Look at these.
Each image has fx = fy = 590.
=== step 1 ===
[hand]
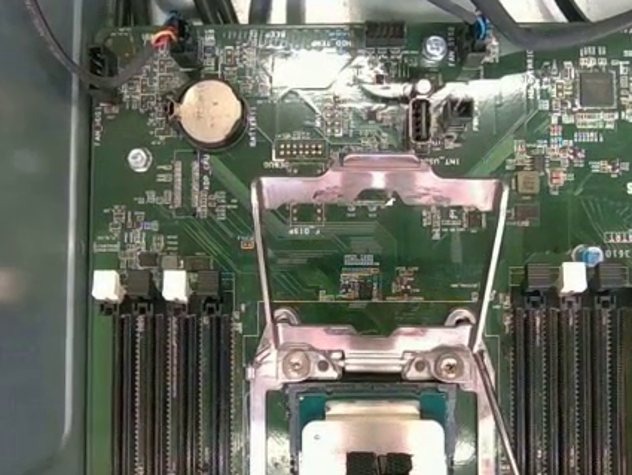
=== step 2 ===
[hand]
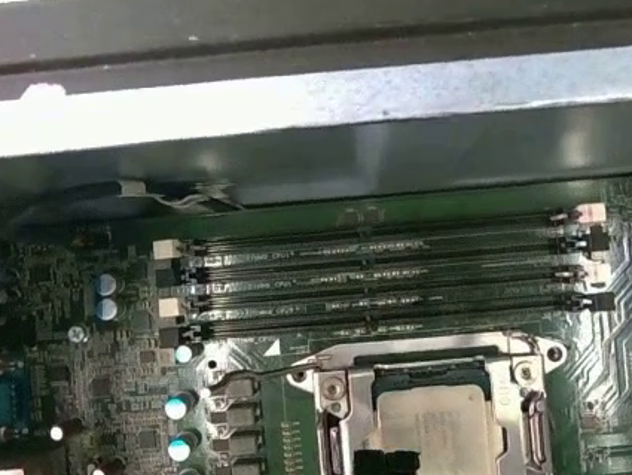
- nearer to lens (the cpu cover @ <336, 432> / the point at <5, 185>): the point at <5, 185>
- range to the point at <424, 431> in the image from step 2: 20.6 cm
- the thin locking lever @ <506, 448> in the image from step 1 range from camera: 17.7 cm
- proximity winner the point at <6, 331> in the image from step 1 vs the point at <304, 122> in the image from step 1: the point at <6, 331> in the image from step 1
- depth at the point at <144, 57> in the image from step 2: 7.3 cm
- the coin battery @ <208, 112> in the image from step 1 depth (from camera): 18.7 cm
